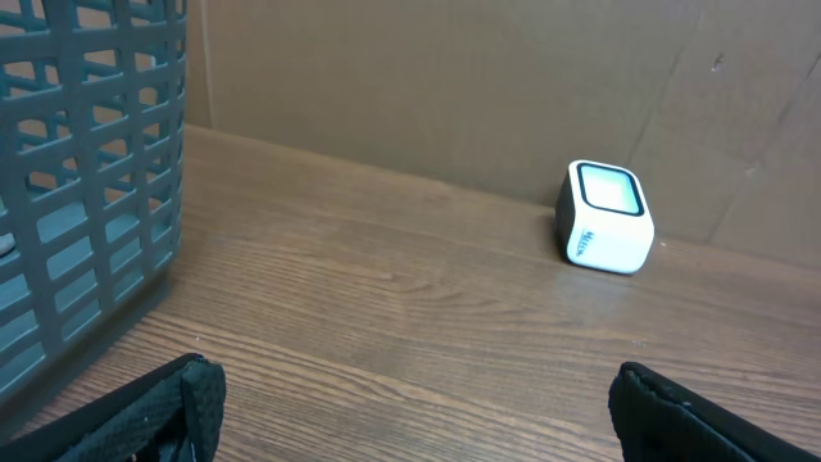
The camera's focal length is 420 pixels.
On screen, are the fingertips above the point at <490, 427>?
Yes
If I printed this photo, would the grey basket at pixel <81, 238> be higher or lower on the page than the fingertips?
Higher
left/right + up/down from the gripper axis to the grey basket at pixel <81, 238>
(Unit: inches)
6.9in to the left, 1.0in down
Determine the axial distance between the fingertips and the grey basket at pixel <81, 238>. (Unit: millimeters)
Roughly 123mm
